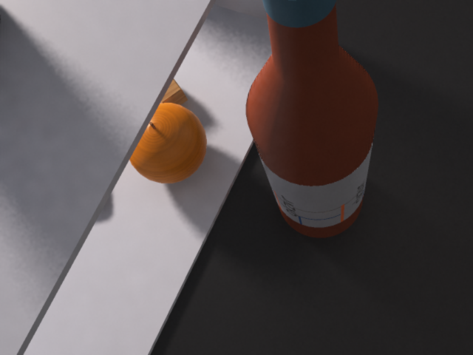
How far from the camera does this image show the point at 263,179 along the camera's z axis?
49.2 centimetres

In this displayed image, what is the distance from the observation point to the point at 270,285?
0.459 meters

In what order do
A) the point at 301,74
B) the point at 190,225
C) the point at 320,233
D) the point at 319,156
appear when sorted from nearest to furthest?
the point at 301,74, the point at 319,156, the point at 320,233, the point at 190,225

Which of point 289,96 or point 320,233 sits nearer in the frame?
point 289,96

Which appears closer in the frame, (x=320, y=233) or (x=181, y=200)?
(x=320, y=233)

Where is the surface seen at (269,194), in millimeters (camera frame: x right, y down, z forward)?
(30, 16, 486)

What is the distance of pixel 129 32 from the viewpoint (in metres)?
0.320

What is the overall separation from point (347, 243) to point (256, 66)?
196mm

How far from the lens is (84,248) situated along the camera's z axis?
494 millimetres

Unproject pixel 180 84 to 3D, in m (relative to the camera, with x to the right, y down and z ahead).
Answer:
(-0.057, -0.094, 0.533)

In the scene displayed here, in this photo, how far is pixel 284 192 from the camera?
36.0cm

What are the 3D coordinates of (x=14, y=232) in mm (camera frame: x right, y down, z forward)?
(-123, 30, 290)

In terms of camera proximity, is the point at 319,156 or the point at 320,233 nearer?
the point at 319,156

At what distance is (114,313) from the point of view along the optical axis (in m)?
0.469

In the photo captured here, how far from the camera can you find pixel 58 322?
47.6 cm

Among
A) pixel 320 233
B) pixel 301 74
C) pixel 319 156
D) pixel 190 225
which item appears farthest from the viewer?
pixel 190 225

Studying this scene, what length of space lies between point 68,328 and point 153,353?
82 millimetres

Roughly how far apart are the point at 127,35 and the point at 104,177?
9.2 centimetres

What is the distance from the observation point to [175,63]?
307 mm

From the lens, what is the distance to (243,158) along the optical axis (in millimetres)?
495

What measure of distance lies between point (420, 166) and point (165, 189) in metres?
0.236

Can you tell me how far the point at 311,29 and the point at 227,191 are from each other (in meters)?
0.289

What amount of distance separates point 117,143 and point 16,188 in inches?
2.48
